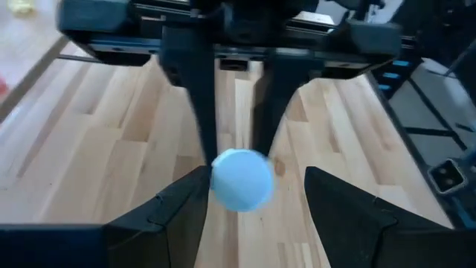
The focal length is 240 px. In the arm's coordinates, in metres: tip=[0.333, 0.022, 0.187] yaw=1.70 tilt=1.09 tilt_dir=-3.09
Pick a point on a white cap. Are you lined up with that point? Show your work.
White cap: at (242, 187)
Where the gripper would land, going straight down: (261, 178)
Offset right in the picture ≈ -0.009 m
Offset up in the picture ≈ -0.008 m
Picture right, in the arm's axes = (cos(yaw), sin(yaw)) = (cos(1.70), sin(1.70)) = (-0.129, 0.992)
Picture up, in the arm's axes = (-sin(yaw), cos(yaw)) = (-0.992, -0.129)
Move = offset right * picture right + offset up * picture up = -0.009 * (-0.129, 0.992) + (-0.008) * (-0.992, -0.129) = (0.009, -0.008) m
Goal = tip + move = (0.333, 0.022) + (0.009, -0.008) = (0.342, 0.014) m
Length of the move = sqrt(0.009^2 + (-0.008)^2) = 0.012 m
Lined up (within 0.02 m)? 0.012 < 0.02, so yes
